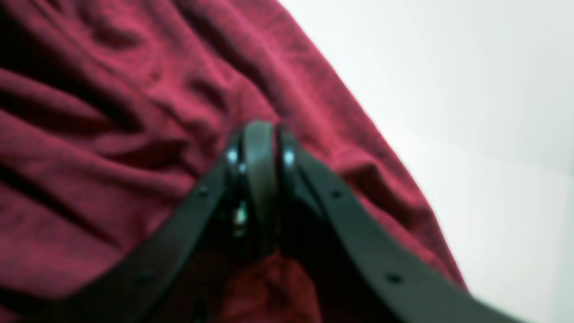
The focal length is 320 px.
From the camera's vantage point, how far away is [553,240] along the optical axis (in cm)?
19.6

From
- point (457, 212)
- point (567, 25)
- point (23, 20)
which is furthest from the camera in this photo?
point (567, 25)

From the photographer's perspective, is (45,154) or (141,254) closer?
(141,254)

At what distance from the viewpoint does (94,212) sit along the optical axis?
10.4 centimetres

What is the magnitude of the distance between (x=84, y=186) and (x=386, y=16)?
16.9cm

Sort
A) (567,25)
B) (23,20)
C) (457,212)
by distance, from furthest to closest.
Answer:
(567,25) > (457,212) > (23,20)

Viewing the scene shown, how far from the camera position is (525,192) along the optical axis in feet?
0.641

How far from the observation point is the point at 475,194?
0.583 ft

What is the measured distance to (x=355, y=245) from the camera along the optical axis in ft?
0.215

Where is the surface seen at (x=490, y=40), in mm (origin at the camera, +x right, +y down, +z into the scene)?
(132, -79, 213)

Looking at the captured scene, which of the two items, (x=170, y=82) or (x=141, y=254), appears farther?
(x=170, y=82)

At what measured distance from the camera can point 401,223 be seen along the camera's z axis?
0.140m

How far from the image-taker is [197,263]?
0.217 ft

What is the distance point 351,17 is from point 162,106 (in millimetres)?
109

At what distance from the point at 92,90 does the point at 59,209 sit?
4.3cm

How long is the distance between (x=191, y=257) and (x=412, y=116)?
14.4cm

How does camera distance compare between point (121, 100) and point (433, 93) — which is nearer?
point (121, 100)

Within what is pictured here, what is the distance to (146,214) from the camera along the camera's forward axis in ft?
0.358

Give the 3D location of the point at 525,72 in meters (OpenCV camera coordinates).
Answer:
(0.161, -0.060, 0.222)

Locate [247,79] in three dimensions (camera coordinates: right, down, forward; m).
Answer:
(-0.016, -0.034, 0.132)

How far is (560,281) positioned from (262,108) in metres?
0.204

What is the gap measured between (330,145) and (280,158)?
0.150ft

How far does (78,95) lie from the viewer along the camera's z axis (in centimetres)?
11.1
